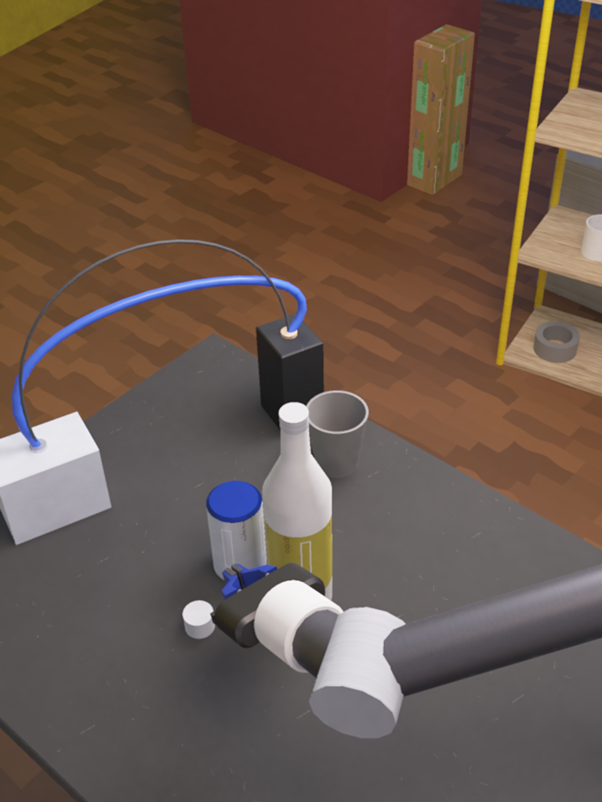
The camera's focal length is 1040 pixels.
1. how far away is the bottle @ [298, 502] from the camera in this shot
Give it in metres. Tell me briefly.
In camera coordinates, the bottle @ [298, 502] has a depth of 1.10m.
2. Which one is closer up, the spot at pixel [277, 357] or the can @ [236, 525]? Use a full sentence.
Of the two, the spot at pixel [277, 357] and the can @ [236, 525], the one nearest the camera is the can @ [236, 525].
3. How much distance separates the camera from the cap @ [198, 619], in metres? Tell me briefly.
The camera is separated from the cap @ [198, 619] by 1.20m.
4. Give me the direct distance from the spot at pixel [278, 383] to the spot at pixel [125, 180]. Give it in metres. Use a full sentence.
Measured point to point, the spot at pixel [278, 383] and the spot at pixel [125, 180] are 2.19m apart.
